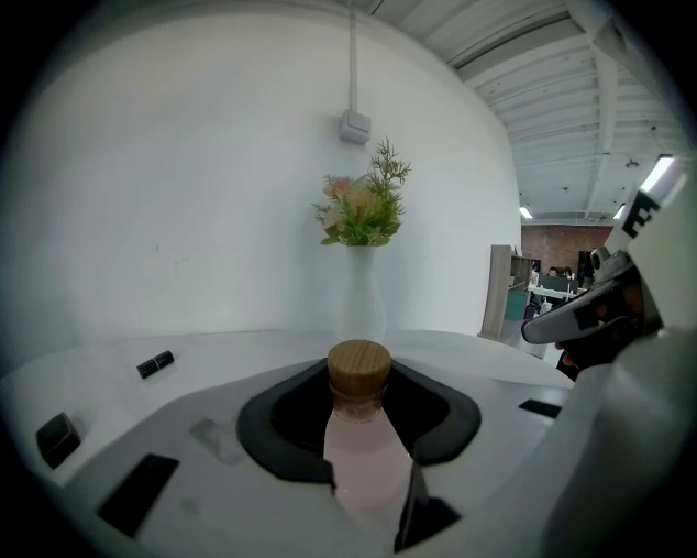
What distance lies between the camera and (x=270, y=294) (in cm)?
38.3

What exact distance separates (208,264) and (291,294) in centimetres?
21.1

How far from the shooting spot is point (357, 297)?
0.922 feet

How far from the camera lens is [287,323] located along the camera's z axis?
1.336 feet

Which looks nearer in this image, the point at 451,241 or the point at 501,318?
the point at 451,241

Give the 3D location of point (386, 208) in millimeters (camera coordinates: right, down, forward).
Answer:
(54, -101, 222)

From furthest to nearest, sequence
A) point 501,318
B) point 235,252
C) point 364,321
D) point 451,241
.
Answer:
point 501,318, point 451,241, point 235,252, point 364,321

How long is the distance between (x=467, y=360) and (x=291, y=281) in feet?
1.37

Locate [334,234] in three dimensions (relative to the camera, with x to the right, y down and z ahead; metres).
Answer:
(-0.021, -0.069, 0.253)

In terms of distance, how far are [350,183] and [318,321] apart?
35.3cm

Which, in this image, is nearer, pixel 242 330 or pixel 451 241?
pixel 242 330

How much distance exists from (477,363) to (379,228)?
0.974ft

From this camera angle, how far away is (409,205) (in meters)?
0.52

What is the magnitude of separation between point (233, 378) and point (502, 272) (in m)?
1.27

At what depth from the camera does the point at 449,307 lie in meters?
0.69

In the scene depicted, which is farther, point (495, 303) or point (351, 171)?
point (495, 303)

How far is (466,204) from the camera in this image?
0.67m

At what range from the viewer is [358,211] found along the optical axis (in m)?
0.21

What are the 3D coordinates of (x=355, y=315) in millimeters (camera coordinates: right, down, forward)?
(12, 62, 278)

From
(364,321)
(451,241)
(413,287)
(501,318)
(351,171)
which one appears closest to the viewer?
(364,321)

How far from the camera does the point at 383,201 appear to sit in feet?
0.69

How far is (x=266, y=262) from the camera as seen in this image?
1.212 feet

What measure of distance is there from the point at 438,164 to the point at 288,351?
0.83 metres
